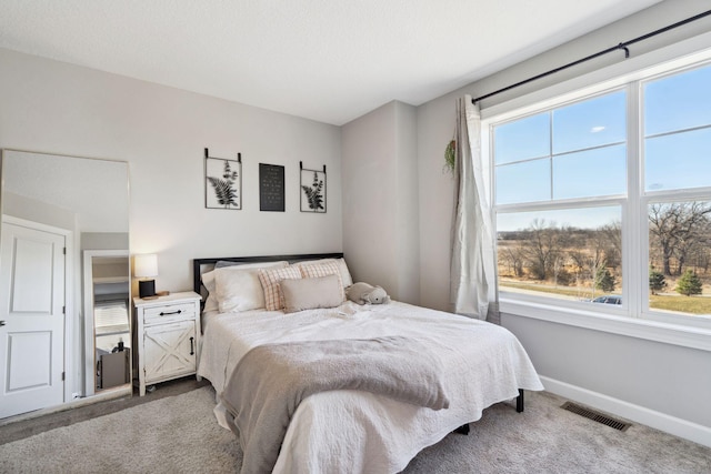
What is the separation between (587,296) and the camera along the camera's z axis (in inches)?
98.7

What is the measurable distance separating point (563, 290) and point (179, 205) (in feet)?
11.3

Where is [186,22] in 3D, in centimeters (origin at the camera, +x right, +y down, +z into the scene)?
(-110, -139, 213)

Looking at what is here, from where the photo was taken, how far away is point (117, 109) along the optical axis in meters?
2.82

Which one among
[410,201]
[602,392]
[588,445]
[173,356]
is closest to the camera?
[588,445]

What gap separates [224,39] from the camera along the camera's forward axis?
230 centimetres

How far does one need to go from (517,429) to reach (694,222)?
66.4 inches

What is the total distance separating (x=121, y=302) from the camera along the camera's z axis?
2.72 metres

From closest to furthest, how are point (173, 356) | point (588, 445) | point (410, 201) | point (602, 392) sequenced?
point (588, 445)
point (602, 392)
point (173, 356)
point (410, 201)

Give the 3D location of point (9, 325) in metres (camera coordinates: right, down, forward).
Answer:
(-2.44, 0.63, 2.32)

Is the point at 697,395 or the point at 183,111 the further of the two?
the point at 183,111

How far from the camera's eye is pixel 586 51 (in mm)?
2332

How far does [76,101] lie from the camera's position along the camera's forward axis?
105 inches

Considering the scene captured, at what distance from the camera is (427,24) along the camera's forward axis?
2197 millimetres

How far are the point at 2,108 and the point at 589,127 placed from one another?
4.36 m

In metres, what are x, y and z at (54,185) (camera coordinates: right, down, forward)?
(-2.32, -0.39, 2.54)

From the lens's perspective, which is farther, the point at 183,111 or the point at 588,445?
the point at 183,111

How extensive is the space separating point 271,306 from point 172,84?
2219 mm

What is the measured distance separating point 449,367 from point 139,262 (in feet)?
8.42

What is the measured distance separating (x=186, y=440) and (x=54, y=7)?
2738 mm

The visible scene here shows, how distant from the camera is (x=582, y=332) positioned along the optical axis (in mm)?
2402

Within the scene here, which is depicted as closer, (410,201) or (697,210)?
(697,210)

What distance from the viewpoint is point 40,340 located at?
2430 millimetres
